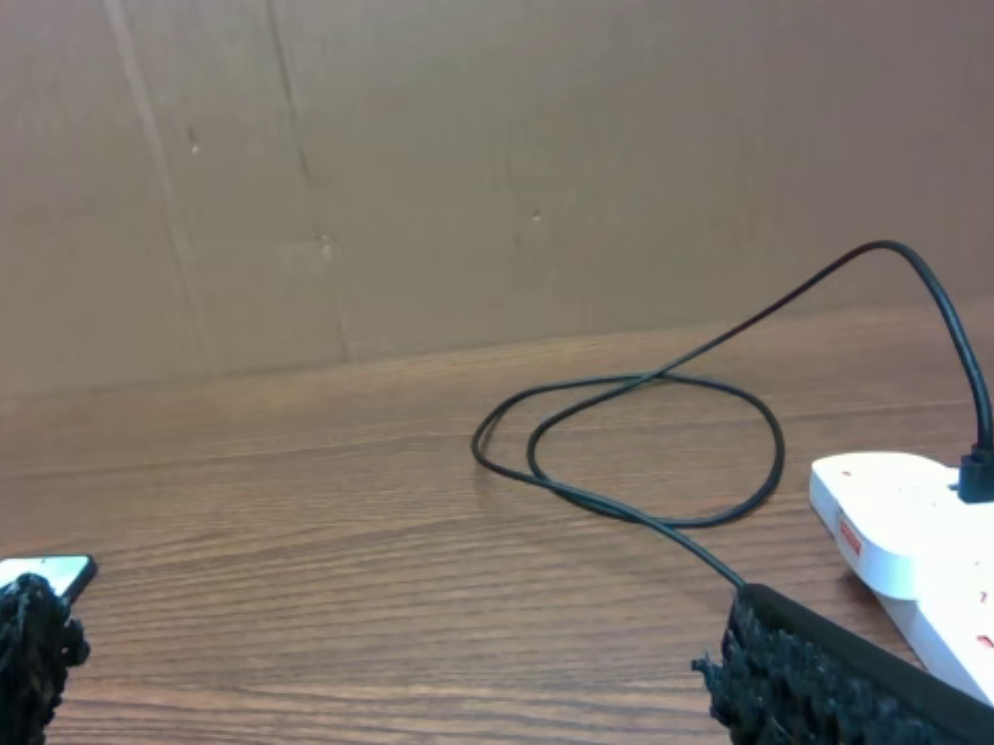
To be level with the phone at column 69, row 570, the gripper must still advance 25 cm.
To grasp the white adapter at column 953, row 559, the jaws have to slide right.
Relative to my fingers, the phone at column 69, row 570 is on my left.
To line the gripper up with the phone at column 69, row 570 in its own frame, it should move 21 cm to the left and 22 cm down.
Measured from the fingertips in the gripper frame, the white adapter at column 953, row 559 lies 21 cm to the right, 10 cm down and 13 cm forward.
